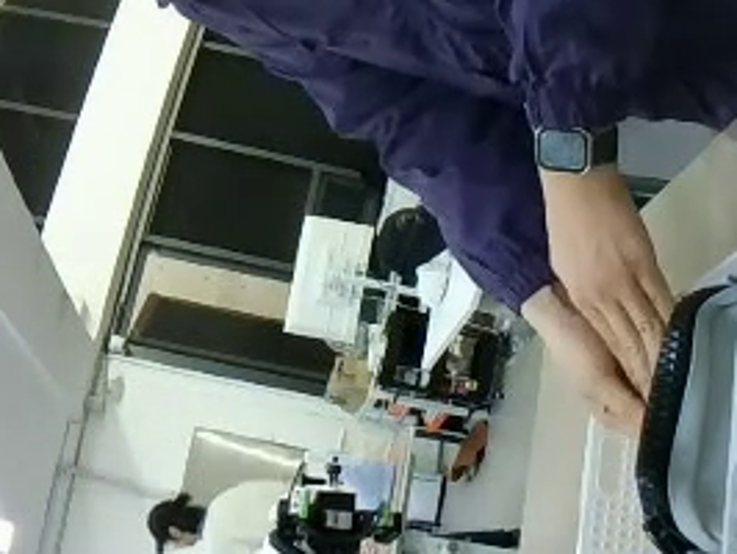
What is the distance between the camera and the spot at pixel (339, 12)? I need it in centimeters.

85.4

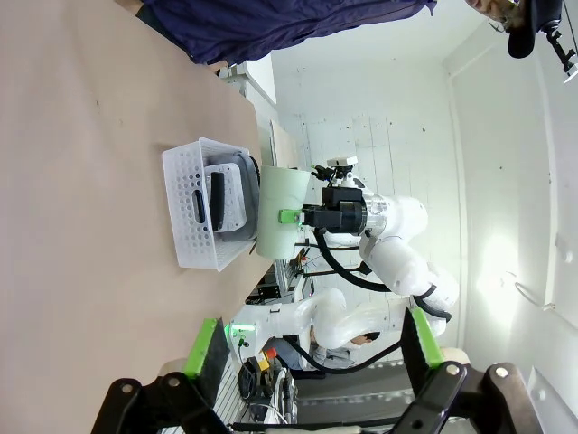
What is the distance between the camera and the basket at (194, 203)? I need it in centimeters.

49.9

